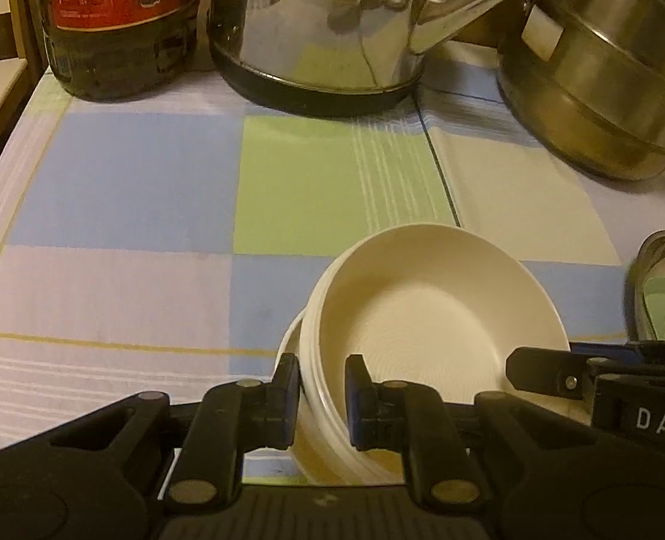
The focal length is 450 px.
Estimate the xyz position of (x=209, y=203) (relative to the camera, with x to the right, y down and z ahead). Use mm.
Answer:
(-91, -49, 321)

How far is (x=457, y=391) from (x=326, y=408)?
3.12 inches

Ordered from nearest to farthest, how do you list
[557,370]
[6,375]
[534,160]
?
[557,370], [6,375], [534,160]

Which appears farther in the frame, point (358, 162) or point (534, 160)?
point (534, 160)

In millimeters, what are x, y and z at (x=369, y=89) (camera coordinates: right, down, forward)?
(33, -161, 378)

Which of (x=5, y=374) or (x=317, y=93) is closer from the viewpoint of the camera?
(x=5, y=374)

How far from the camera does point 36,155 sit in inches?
12.34

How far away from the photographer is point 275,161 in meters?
0.356

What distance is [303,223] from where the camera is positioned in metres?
0.327

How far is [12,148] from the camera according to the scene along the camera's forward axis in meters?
0.311

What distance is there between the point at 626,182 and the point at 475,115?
0.205 m

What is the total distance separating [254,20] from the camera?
0.331 m

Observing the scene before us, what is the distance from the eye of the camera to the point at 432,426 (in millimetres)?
85

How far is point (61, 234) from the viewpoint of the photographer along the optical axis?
281 millimetres

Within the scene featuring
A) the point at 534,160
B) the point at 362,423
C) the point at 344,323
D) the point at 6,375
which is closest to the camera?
the point at 362,423

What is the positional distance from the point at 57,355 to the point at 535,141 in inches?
18.93

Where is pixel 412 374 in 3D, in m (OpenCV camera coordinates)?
(0.034, 0.045, 0.188)

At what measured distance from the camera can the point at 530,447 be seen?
70 mm

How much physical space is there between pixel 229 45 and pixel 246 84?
0.132ft

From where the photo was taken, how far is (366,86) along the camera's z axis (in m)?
0.375

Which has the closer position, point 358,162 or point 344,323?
point 344,323

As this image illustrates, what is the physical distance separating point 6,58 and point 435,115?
4.235 ft

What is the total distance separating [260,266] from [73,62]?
10.11 inches
